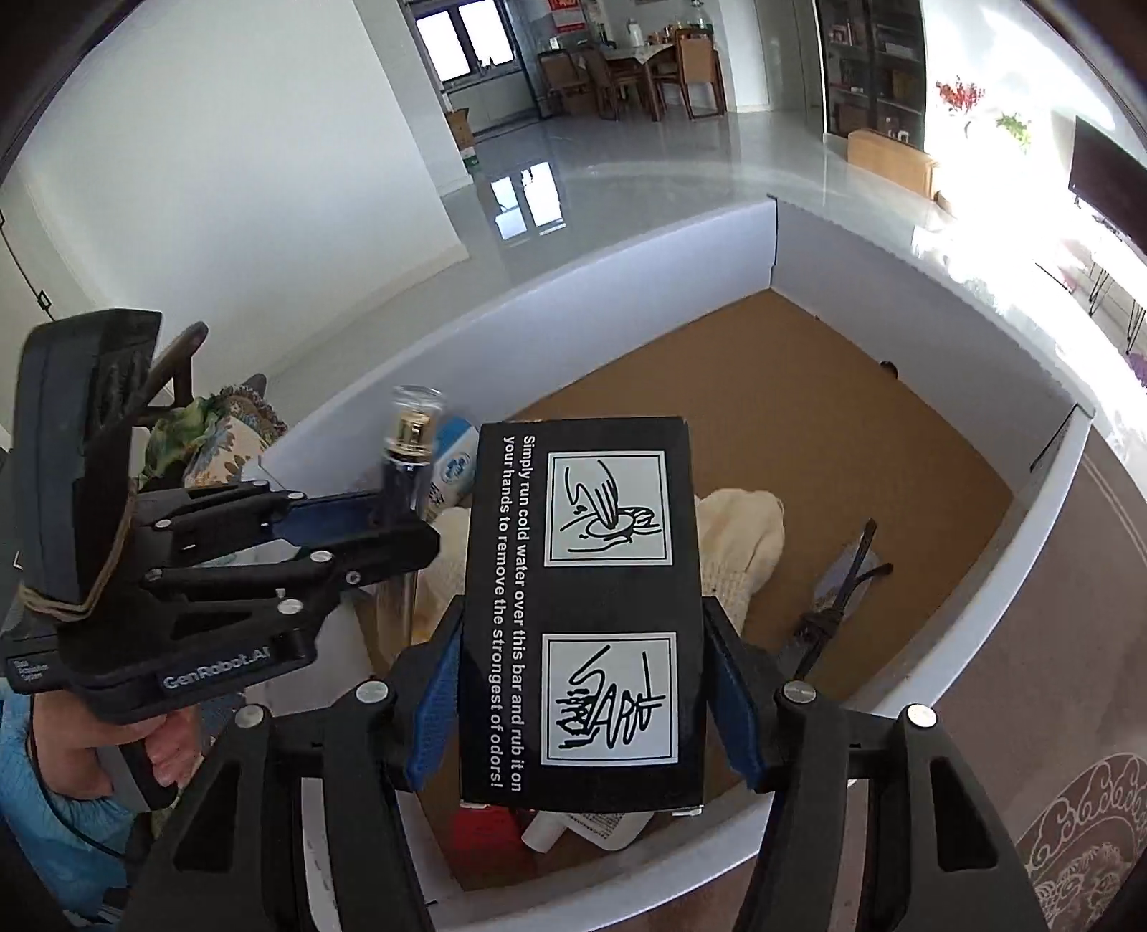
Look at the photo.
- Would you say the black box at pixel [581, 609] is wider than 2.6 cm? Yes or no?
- yes
